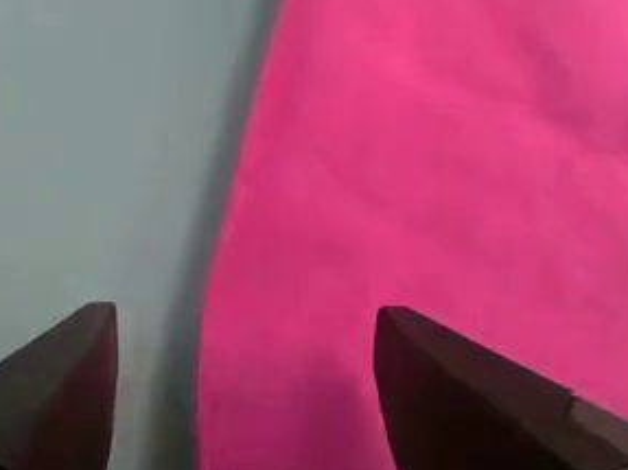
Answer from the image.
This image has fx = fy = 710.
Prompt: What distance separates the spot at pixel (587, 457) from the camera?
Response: 6.7 cm.

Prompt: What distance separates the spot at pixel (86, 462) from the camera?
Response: 8.1 cm.

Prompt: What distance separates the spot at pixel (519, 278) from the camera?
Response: 16.2 cm.

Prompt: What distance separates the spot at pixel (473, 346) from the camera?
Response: 9.4 cm.

